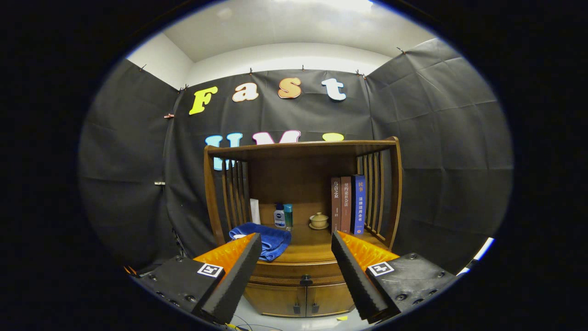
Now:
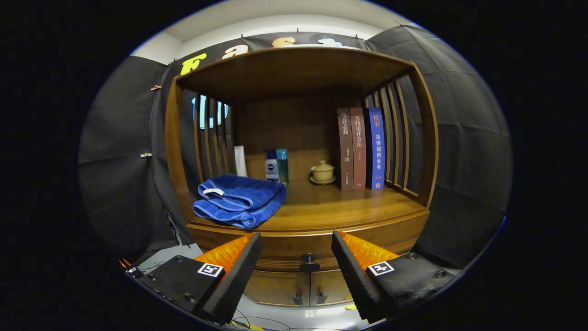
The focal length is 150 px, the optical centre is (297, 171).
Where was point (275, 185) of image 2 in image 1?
[284, 233]
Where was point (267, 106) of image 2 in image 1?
[276, 165]
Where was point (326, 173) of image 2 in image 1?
[321, 222]
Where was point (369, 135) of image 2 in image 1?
[354, 198]
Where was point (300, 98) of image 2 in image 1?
[303, 159]
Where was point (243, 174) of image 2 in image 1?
[257, 220]
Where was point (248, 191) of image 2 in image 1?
[266, 237]
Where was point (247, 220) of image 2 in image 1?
[268, 256]
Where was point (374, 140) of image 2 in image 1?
[357, 201]
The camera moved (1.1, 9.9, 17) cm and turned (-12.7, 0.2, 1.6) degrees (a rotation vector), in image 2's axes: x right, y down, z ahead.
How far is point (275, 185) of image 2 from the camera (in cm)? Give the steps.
Match in image 1: (284, 233)
Lens distortion: too large to triangulate
Depth: about 35.9 cm
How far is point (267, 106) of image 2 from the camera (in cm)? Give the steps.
Match in image 1: (276, 165)
Lens distortion: too large to triangulate
Depth: about 53.5 cm
